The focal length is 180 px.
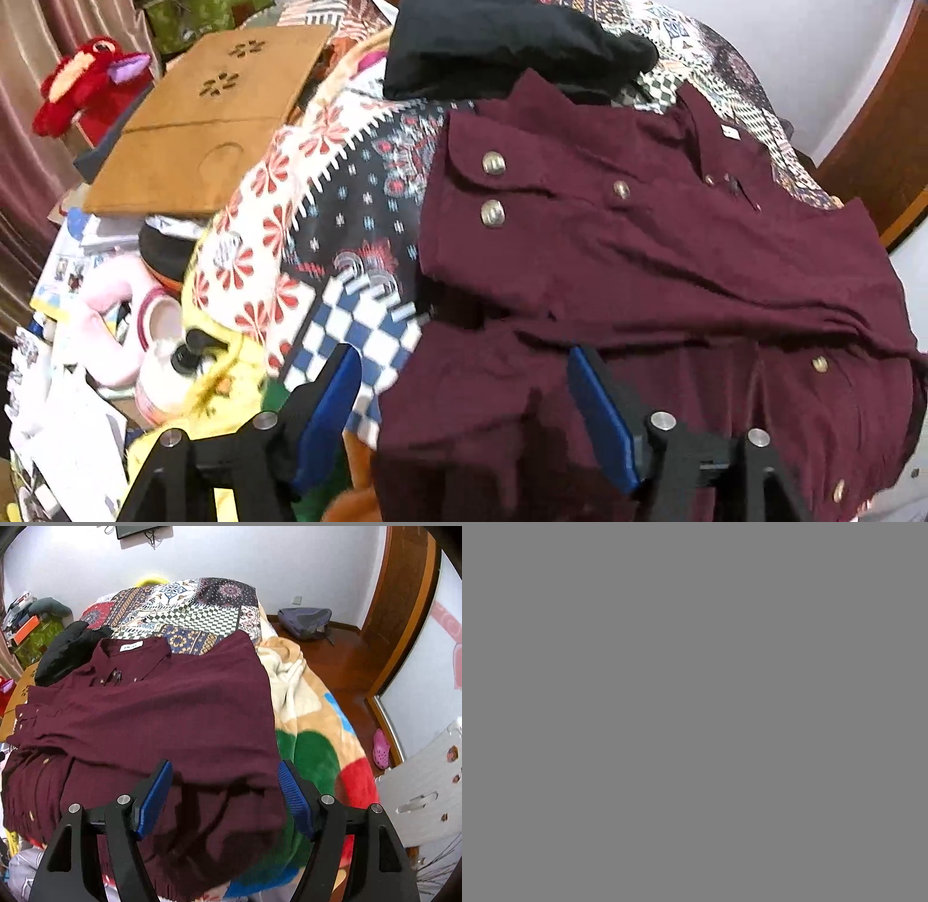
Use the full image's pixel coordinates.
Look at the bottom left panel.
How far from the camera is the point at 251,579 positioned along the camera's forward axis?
1.219 m

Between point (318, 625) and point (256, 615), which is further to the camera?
point (318, 625)

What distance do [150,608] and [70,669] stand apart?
0.359 metres

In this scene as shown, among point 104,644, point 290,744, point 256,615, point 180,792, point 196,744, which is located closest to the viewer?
point 180,792

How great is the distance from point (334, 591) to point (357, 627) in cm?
58.2

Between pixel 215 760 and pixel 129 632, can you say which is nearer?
pixel 215 760

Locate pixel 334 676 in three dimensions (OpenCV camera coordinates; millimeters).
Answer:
(736, -271, 1131)

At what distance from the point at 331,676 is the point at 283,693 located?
108.8 centimetres

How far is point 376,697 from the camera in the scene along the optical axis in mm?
897

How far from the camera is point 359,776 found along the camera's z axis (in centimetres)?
18.5

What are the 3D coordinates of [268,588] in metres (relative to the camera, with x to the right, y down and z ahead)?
(0.341, -1.084, 1.302)

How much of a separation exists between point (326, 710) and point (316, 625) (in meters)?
1.325

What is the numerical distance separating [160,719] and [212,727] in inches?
2.15

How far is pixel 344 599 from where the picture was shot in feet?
4.378

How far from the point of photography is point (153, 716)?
176mm

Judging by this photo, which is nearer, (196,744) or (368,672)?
(196,744)

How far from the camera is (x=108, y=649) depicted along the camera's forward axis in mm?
359

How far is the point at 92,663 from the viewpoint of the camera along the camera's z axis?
1.053 ft

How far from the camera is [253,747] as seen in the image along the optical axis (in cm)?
15.5

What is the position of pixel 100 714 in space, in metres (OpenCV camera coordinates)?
(-0.151, 0.000, 0.173)

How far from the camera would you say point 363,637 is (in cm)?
150.2

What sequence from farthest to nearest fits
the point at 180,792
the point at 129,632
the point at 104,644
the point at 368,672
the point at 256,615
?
the point at 368,672 → the point at 256,615 → the point at 129,632 → the point at 104,644 → the point at 180,792

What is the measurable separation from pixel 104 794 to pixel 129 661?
31.6cm
